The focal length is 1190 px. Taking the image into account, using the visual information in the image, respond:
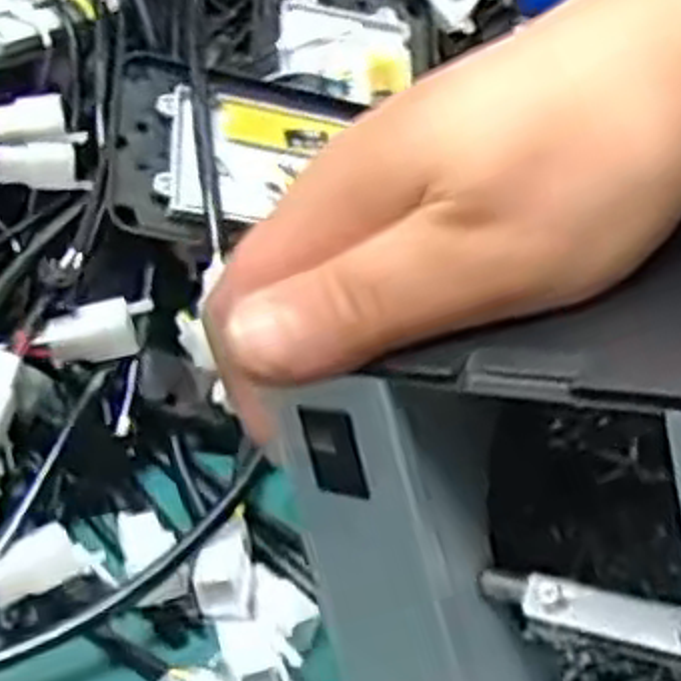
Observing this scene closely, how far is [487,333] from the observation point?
240 millimetres

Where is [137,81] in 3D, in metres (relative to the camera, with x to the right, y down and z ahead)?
(-0.084, -0.108, 0.480)

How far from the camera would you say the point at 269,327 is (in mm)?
235

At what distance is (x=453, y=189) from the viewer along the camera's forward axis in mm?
231

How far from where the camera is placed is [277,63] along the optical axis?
1.733ft

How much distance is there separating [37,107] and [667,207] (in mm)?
296

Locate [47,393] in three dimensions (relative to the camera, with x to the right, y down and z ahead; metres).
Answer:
(-0.112, 0.020, 0.449)

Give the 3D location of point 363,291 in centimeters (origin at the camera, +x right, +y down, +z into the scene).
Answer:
(0.4, -1.0, 23.4)

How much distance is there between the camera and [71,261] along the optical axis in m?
0.427

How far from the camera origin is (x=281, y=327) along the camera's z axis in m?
0.234

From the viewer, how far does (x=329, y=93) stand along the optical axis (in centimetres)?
52.8

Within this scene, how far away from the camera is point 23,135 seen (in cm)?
45.7

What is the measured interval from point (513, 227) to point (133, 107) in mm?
281

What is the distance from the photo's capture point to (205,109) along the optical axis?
1.585 feet

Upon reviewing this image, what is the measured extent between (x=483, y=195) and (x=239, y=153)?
26.3 centimetres
